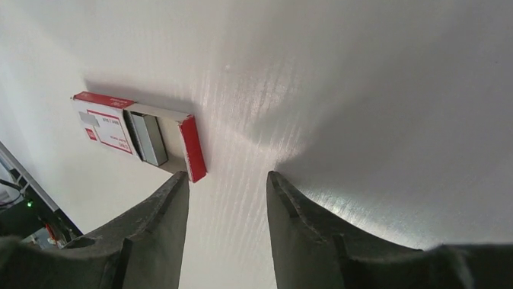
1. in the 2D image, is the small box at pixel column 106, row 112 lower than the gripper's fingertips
No.
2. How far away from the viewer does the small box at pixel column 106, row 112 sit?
Depth: 0.205 m.
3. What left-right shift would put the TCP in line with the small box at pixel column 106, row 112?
Something like 0.077 m left.
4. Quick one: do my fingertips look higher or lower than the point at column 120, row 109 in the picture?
In the picture, the fingertips appear lower than the point at column 120, row 109.
